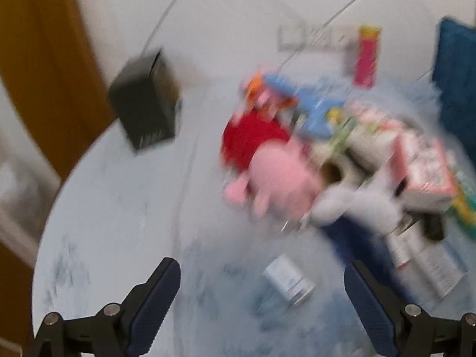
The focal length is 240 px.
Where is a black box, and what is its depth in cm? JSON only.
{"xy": [146, 100], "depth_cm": 42.6}
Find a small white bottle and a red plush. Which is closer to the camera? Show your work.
Small white bottle: at (289, 281), depth ≈ 26.3 cm
Red plush: at (249, 138), depth ≈ 32.9 cm
Depths: 26.3 < 32.9
Closer: small white bottle
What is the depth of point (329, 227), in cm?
31.8
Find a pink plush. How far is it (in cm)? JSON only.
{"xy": [280, 176], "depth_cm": 27.3}
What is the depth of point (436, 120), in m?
0.50
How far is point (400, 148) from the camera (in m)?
0.30
